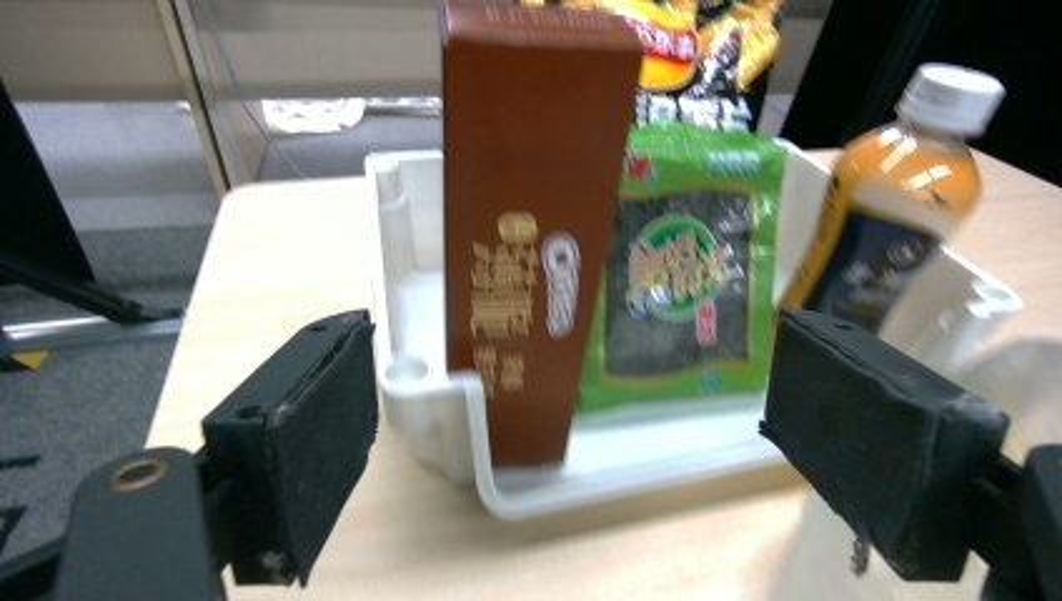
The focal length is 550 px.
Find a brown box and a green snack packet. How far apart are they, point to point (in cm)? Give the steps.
Brown box: pixel (539, 63), depth: about 14.2 cm
Green snack packet: pixel (685, 311), depth: about 27.1 cm
Difference in the image plane: about 10.1 cm
Depth difference = 27.1 - 14.2 = 12.9 cm
Total distance = sqrt(difference in the image plane^2 + depth difference^2) = sqrt(10.1^2 + 12.9^2) = 16.4 cm
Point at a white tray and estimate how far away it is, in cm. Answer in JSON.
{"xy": [654, 444], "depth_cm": 26.9}
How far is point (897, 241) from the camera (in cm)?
23.9
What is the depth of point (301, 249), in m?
0.379
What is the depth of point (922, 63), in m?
1.210
